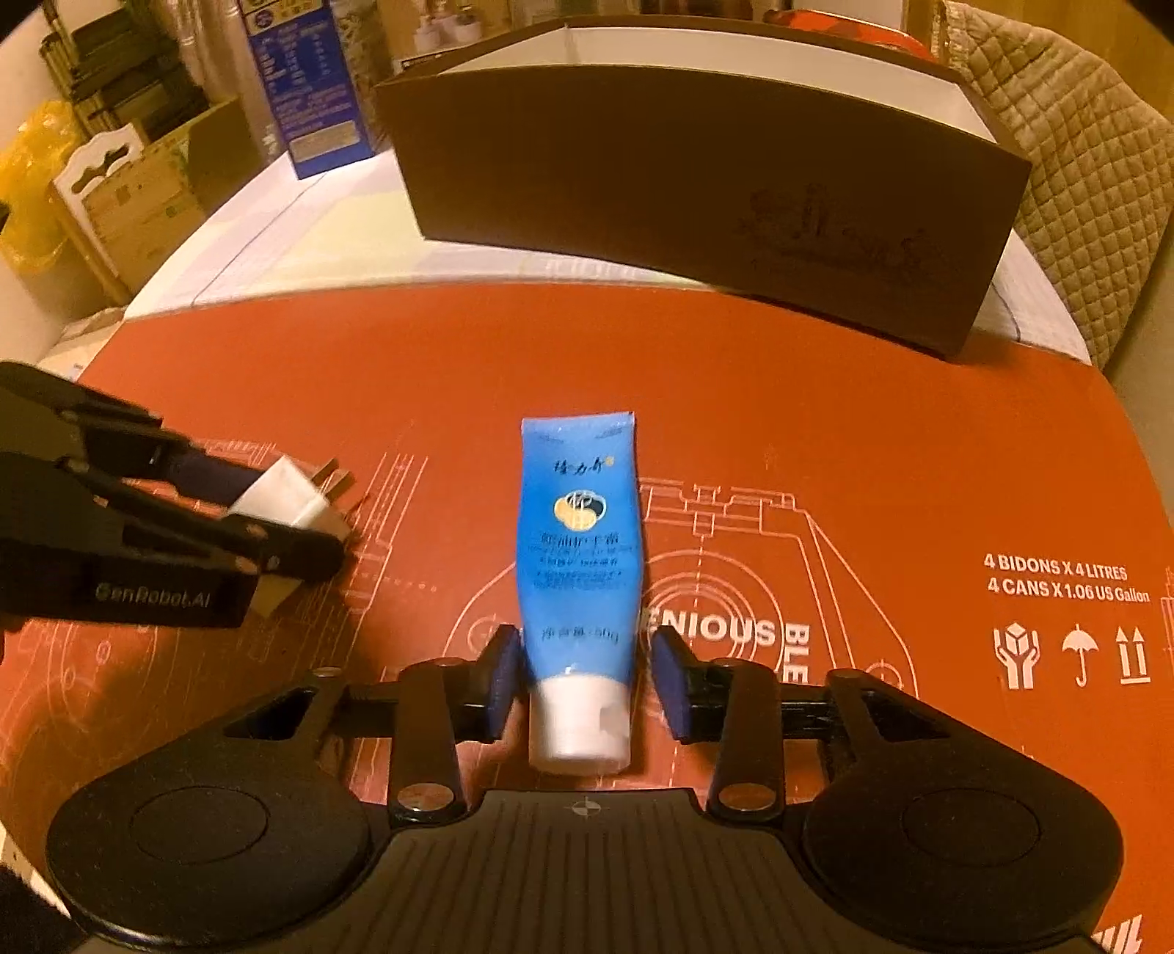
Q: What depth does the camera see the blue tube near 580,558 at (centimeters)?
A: 15.5
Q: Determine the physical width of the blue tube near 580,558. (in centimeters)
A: 3.4
